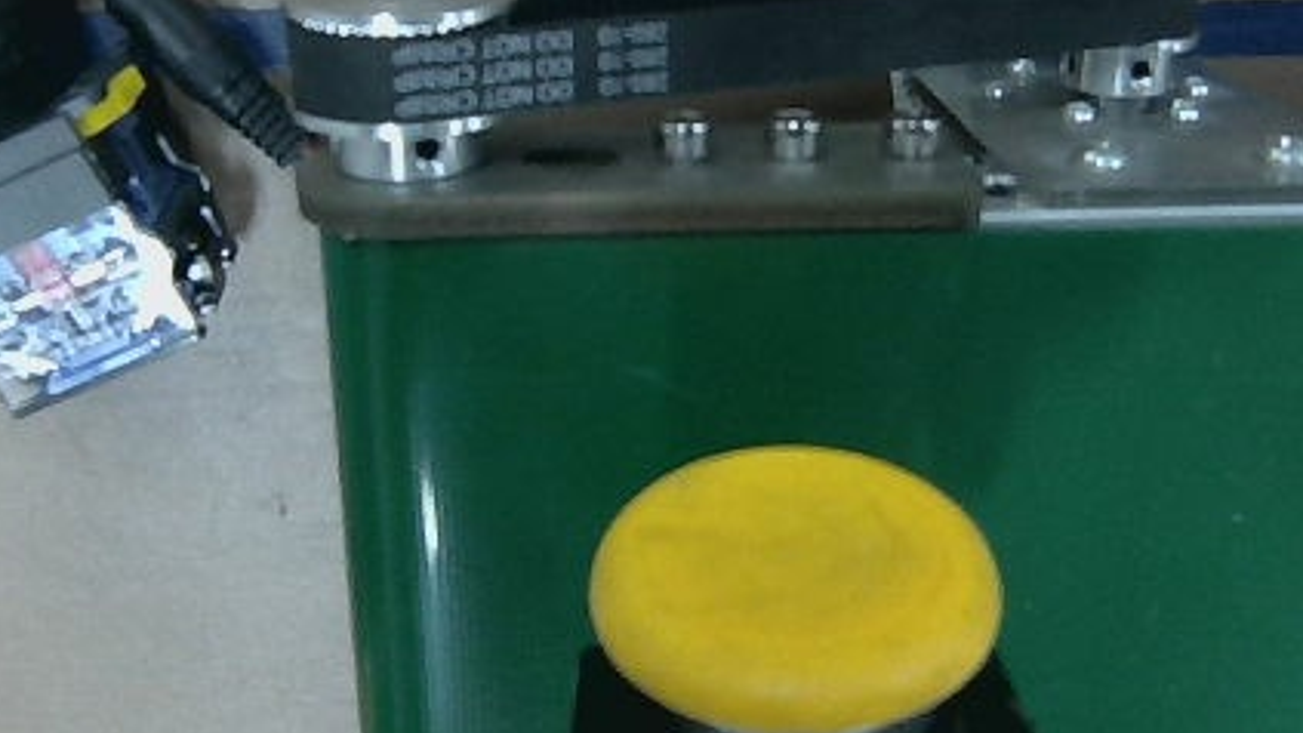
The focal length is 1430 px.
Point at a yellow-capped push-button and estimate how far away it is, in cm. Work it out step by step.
Position in the image: (783, 592)
Opposite edges: (589, 592), (999, 592)
Size in the image = 999 - 589 = 410 px
Physical size ≈ 4.0 cm
Distance from the camera = focal length * physical size / size in the image = 1430 * 4.0 / 410 = 14.0 cm
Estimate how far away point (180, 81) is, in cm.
22.4
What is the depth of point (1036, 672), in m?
0.197
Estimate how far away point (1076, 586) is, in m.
0.193
